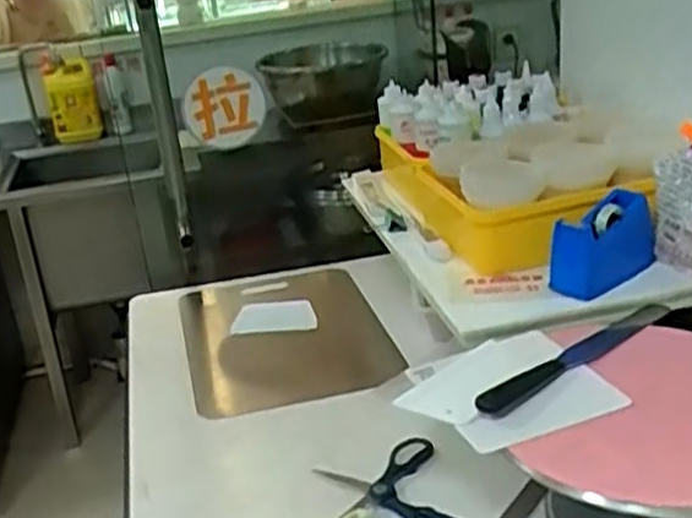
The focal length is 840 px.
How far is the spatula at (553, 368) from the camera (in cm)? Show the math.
Opposite edges: (478, 412), (669, 310)
True size ≈ 22.3 cm
Size in the image = √((669 - 478)² + (412 - 310)²) = 217 px
Distance = focal length × true size / size in the image = 840 × 22.3 / 217 = 86.3 cm
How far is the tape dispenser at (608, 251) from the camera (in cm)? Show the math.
Opposite edges: (610, 190), (610, 290)
True size ≈ 12.0 cm
Size in the image = 290 - 190 = 100 px
Distance = focal length × true size / size in the image = 840 × 12.0 / 100 = 100.8 cm
